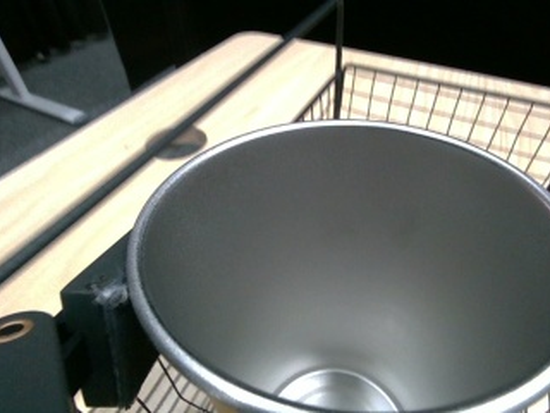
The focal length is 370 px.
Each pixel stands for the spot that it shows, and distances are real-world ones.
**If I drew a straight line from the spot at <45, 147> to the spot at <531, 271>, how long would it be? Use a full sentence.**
Going straight from the spot at <45, 147> to the spot at <531, 271> covers 1.717 meters.

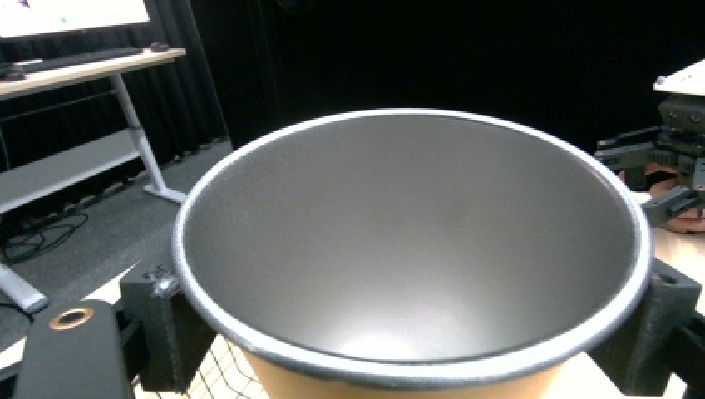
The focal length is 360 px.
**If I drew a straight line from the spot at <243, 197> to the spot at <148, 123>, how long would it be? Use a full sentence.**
Going straight from the spot at <243, 197> to the spot at <148, 123> covers 2.551 meters.

